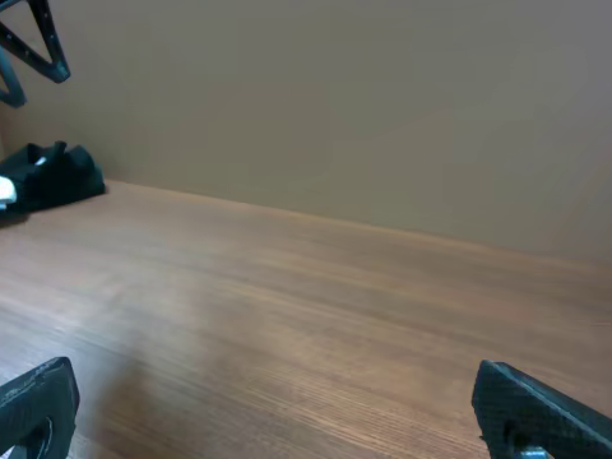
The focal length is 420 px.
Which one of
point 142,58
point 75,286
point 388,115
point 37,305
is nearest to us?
point 37,305

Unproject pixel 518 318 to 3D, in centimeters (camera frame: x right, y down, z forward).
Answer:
(21.9, 9.2, 43.8)

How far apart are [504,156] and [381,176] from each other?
6.32 inches

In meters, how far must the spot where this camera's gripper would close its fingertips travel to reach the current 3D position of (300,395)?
0.259

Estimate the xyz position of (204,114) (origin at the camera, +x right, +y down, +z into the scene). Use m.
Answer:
(-0.170, -0.193, 0.683)

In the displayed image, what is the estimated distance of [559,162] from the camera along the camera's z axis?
520 mm

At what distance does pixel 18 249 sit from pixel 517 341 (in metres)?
0.618

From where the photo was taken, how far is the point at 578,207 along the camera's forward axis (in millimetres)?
531

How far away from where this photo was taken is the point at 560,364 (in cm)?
37.8

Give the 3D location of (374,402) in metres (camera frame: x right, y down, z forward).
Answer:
(0.054, 0.137, 0.330)

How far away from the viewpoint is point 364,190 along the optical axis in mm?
629

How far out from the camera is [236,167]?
0.700m

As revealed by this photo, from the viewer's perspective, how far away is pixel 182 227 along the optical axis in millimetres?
622

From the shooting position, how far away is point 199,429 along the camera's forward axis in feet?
0.986

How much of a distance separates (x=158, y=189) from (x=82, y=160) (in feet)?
0.471

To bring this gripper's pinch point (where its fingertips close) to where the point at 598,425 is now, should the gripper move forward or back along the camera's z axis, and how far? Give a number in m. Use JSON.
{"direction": "back", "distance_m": 0.028}

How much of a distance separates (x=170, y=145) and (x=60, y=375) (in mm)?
702

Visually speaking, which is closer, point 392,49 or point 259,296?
point 259,296

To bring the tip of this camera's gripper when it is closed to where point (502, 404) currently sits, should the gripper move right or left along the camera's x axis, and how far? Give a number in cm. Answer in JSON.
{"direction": "right", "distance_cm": 4.5}

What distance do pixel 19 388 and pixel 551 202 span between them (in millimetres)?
597

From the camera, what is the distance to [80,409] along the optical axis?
31.0 cm

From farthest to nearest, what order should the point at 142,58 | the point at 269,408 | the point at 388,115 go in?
the point at 142,58 > the point at 388,115 > the point at 269,408

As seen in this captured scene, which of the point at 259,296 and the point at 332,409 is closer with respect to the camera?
the point at 332,409

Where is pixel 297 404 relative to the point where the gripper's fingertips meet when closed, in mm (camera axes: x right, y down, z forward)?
(-2, 104, 231)

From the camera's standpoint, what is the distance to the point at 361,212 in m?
0.644

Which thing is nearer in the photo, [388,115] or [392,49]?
[392,49]

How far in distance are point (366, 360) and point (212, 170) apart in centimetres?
46.7
